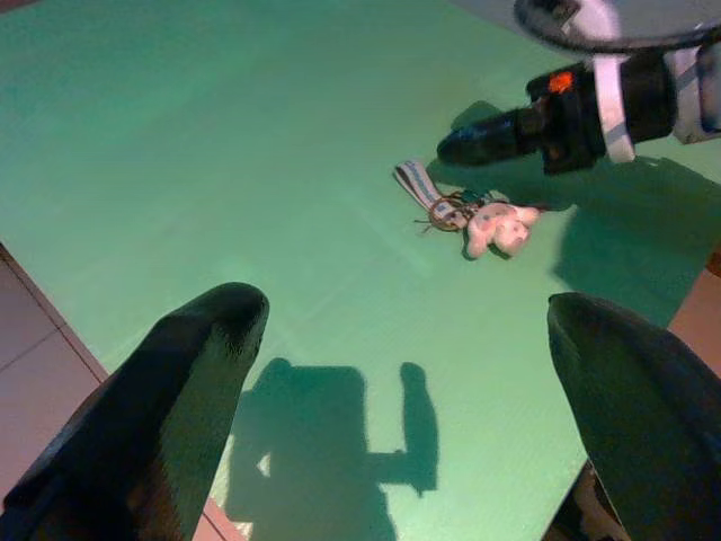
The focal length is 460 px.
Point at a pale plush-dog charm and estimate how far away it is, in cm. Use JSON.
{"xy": [501, 224], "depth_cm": 29.6}
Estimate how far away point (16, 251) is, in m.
0.293
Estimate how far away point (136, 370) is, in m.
0.065
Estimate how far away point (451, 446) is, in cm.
24.1
